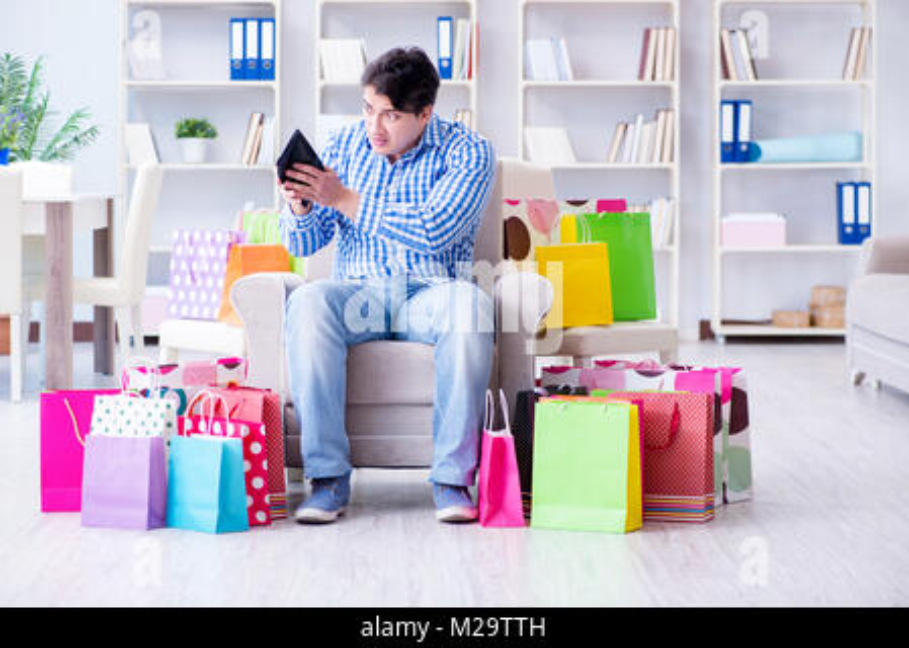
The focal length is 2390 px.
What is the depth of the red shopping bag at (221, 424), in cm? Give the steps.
Edge pixels: (186, 406), (271, 520)
Actual size: about 28.2 cm
Size in the image = sqrt((271 - 186)^2 + (520 - 406)^2) = 142 px
Distance = focal length * actual size / size in the image = 2390 * 28.2 / 142 = 474.6 cm
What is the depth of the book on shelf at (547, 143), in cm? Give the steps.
Edge pixels: (524, 145), (572, 145)
Actual size: about 23.0 cm
Size in the image = 572 - 524 = 48 px
Distance = focal length * actual size / size in the image = 2390 * 23.0 / 48 = 1145.2 cm
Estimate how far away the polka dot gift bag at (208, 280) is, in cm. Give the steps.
Edge pixels: (204, 229), (204, 320)
Actual size: about 28.6 cm
Size in the image = 320 - 229 = 91 px
Distance = focal length * actual size / size in the image = 2390 * 28.6 / 91 = 751.1 cm
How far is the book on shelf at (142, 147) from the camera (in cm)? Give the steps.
Edge pixels: (136, 123), (136, 166)
Actual size: about 20.3 cm
Size in the image = 166 - 123 = 43 px
Distance = focal length * actual size / size in the image = 2390 * 20.3 / 43 = 1128.3 cm
